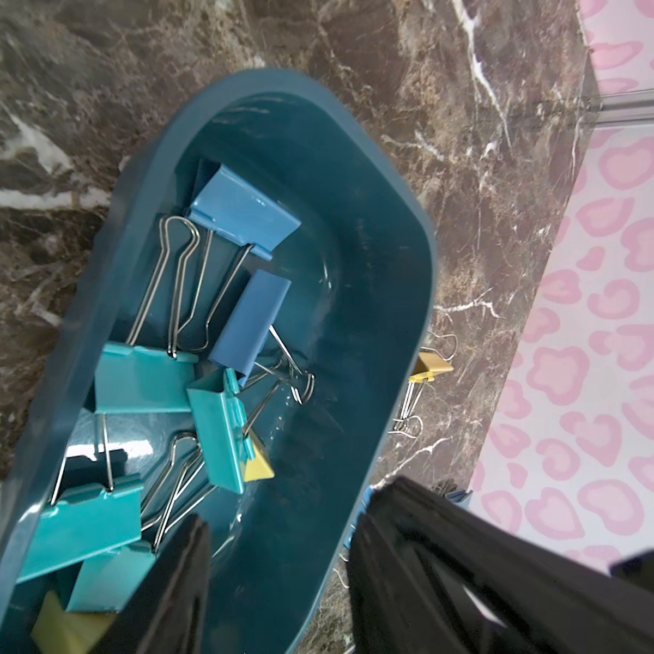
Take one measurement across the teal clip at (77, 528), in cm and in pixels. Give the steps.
Actual size ≈ 2.7 cm
Edges: (65, 492), (88, 557)
Size in pixels = sqrt((88 - 65)^2 + (557 - 492)^2) = 69 px
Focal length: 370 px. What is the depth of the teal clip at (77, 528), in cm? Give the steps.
Distance from the camera = focal length * actual size / size in pixels = 370 * 2.7 / 69 = 14.5 cm
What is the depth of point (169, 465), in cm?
18.9
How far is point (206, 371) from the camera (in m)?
0.180
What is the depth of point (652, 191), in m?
0.524
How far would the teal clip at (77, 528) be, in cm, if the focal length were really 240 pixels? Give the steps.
Distance from the camera = focal length * actual size / size in pixels = 240 * 2.7 / 69 = 9.4 cm
